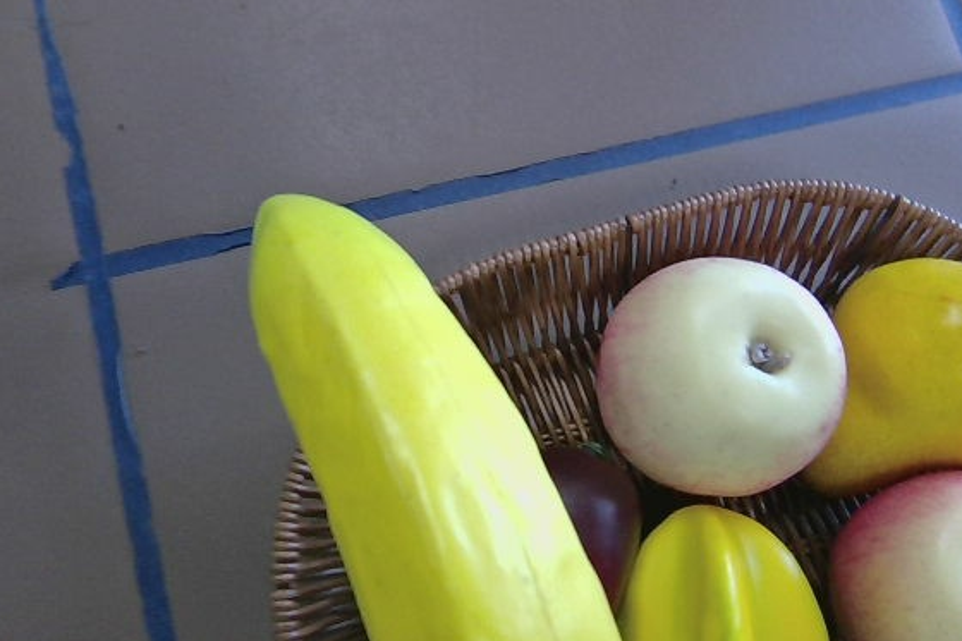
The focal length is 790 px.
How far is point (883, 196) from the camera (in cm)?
30.3
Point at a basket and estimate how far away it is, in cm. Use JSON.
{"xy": [557, 274], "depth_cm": 29.3}
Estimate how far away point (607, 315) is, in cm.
31.4
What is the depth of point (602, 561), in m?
0.253
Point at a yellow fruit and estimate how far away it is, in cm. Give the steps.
Position in the image: (916, 377)
Endpoints: (904, 260), (904, 476)
Size in the image = 476 - 260 = 216 px
Actual size ≈ 7.7 cm
Depth = focal length · actual size / size in the image = 790 · 7.7 / 216 = 28.2 cm
